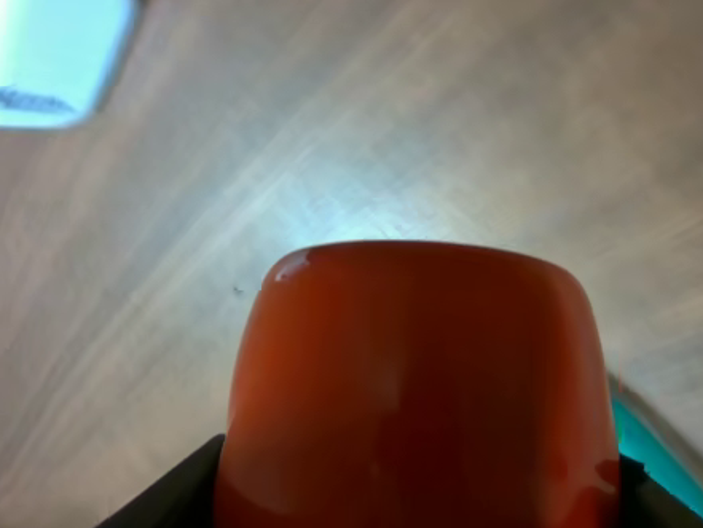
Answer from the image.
camera proximity pixel 281,130 vs pixel 668,300: pixel 668,300
pixel 612,345 depth estimate: 18 cm
excess range of pixel 477,37 relative to pixel 496,490: 11 cm
camera range to pixel 571,161: 17 cm
pixel 584,220 depth value: 17 cm
